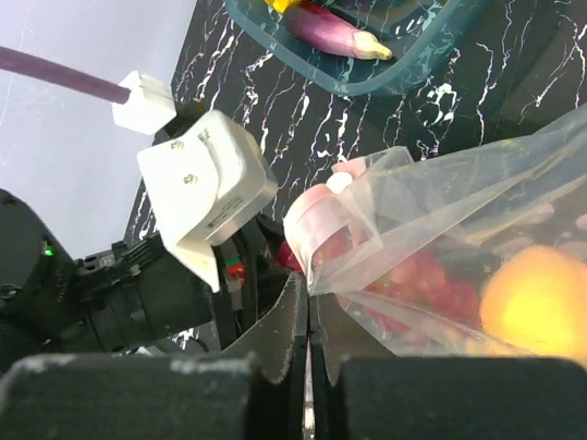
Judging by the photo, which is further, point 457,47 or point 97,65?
point 97,65

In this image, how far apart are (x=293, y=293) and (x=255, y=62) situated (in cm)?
56.4

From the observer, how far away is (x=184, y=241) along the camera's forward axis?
0.18 metres

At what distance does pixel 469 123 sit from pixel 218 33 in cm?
47.8

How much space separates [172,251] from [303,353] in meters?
0.11

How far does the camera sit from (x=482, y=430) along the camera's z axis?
0.097ft

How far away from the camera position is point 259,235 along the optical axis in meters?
0.22

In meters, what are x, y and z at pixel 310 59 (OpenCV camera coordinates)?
(0.023, -0.206, 0.550)

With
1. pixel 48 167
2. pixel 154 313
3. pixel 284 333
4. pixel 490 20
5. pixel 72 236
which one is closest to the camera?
pixel 284 333

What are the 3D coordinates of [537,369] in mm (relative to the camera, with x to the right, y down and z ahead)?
(19, 12, 32)

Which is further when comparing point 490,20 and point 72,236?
point 72,236

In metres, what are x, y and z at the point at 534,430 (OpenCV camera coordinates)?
(0.017, 0.015, 0.029)

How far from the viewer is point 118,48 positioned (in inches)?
29.34

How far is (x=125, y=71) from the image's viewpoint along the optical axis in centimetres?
76.3

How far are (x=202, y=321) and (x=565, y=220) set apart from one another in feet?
0.85

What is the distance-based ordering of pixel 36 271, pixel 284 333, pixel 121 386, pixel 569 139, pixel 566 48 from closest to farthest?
pixel 121 386, pixel 284 333, pixel 36 271, pixel 569 139, pixel 566 48

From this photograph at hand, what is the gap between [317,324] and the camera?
0.10m

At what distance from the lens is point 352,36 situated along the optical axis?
0.47 meters

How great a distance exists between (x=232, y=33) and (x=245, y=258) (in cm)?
56.9

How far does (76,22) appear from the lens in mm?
694

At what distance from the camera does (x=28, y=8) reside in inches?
25.60

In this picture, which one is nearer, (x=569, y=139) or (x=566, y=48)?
(x=569, y=139)

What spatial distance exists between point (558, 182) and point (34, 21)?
73.5 cm
